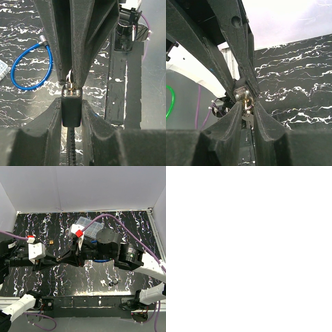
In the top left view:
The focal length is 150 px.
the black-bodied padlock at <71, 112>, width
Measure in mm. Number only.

17

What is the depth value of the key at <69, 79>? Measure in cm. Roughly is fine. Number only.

13

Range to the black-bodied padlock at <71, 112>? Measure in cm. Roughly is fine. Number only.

13

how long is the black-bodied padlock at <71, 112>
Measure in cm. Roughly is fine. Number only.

3

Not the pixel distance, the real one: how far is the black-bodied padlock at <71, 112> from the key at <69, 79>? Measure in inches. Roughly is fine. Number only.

1

